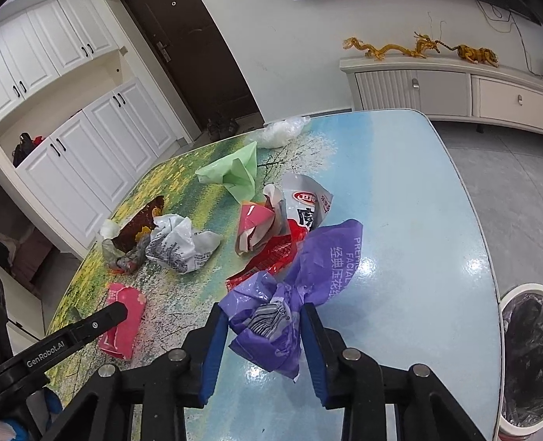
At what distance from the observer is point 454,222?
149 mm

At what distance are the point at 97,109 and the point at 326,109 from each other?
1.74m

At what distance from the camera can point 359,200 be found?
202 mm

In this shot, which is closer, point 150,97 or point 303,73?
point 303,73

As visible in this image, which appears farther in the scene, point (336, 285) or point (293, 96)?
point (293, 96)

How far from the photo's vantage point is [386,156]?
0.23 m

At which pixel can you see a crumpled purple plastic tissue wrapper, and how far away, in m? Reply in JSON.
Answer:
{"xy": [283, 309], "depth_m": 0.107}

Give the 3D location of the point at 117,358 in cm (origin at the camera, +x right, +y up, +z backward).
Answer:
(-15.3, -13.2, -17.0)

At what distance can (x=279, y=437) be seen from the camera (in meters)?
0.09

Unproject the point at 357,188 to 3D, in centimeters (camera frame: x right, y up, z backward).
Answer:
(8.0, 3.1, -21.3)

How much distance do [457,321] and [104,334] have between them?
0.27 metres

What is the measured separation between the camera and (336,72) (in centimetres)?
113.3

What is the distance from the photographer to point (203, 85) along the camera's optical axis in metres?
1.98

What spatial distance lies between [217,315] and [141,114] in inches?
92.27

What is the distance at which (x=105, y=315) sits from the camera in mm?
153

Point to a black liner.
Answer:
[536,352]

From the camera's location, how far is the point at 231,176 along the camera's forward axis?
0.26 meters

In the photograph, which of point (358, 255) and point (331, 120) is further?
point (331, 120)

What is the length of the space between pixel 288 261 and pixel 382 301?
0.07m
